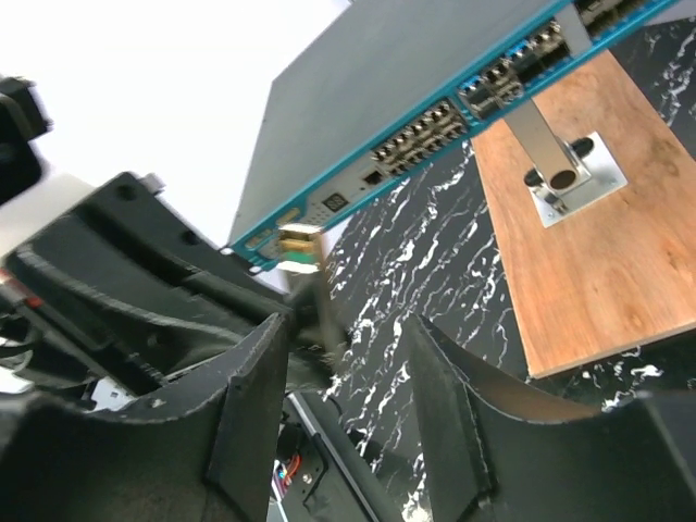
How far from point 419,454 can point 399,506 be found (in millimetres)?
66

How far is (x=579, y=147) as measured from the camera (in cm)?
48.1

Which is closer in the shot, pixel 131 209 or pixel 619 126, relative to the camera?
pixel 131 209

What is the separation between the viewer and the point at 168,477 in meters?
0.057

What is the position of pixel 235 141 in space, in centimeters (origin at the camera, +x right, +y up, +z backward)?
(-22.8, 24.1, -82.9)

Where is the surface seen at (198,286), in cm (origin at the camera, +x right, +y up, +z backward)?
(-6.3, -0.9, -17.3)

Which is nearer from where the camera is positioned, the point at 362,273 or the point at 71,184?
the point at 71,184

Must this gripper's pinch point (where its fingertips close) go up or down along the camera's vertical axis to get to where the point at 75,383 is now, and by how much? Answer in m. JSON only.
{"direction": "down", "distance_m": 0.062}

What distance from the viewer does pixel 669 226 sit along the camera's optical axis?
41.4 cm

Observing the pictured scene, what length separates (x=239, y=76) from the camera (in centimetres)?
79.6

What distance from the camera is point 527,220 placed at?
550mm

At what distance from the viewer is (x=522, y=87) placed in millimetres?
242

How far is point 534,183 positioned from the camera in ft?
1.703

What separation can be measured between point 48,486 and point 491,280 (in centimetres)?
57.3

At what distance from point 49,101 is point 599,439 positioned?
87.9 cm

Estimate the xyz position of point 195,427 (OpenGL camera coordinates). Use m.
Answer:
(-0.023, -0.024, -0.061)

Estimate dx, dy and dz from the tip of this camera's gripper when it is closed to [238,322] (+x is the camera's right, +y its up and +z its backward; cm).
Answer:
(-4.2, -0.2, -1.3)

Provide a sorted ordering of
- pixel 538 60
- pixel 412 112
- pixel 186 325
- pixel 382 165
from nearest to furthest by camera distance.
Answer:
pixel 186 325 < pixel 538 60 < pixel 412 112 < pixel 382 165

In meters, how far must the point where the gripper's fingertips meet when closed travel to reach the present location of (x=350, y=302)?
0.647

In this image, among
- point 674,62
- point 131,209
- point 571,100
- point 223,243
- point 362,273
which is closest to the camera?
point 131,209

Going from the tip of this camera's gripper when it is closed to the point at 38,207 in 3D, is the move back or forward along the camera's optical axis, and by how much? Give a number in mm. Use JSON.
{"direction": "forward", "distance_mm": 29}

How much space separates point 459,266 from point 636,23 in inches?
16.61

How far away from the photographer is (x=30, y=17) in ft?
2.130

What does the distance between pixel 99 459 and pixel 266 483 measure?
0.248 feet

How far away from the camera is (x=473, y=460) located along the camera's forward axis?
0.230 feet

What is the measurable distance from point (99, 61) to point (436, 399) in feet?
2.732

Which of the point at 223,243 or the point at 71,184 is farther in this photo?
the point at 223,243
